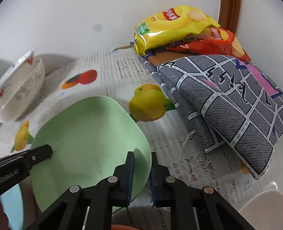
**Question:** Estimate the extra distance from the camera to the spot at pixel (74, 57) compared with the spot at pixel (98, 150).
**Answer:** 16.2cm.

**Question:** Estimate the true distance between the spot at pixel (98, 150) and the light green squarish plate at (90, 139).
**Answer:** 1.9cm.

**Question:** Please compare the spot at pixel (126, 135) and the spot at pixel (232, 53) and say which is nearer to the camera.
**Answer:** The spot at pixel (126, 135).

